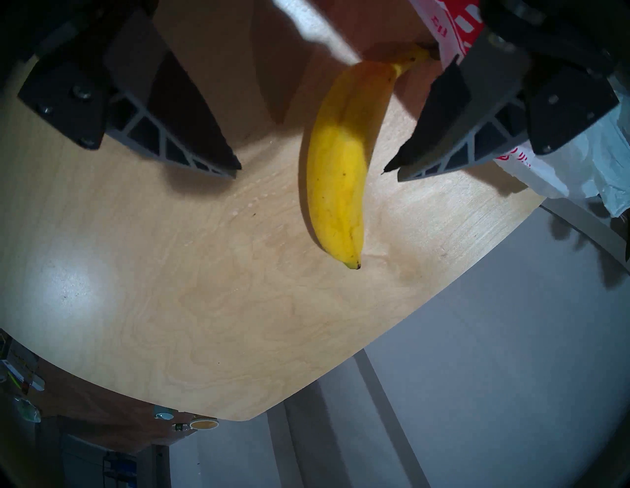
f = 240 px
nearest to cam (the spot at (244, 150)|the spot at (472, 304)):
The spot at (244, 150).
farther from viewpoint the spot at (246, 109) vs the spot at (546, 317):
The spot at (546, 317).
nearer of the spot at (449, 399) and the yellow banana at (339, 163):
The yellow banana at (339, 163).
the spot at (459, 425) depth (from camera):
82 cm.
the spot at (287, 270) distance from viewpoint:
19 cm.
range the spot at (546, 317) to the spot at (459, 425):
64 cm.
